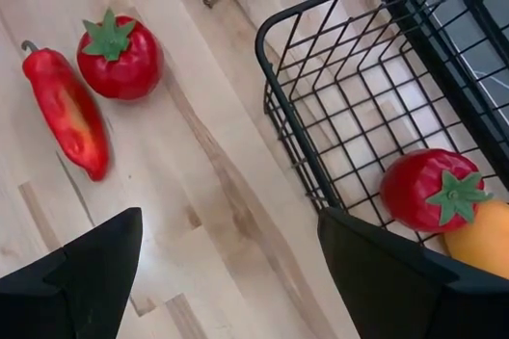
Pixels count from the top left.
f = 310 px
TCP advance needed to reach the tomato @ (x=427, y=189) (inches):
4.7
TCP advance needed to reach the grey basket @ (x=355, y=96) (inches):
8.5
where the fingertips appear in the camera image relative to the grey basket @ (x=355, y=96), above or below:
below
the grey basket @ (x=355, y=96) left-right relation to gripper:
right
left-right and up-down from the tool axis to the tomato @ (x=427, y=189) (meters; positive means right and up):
[+0.155, -0.040]
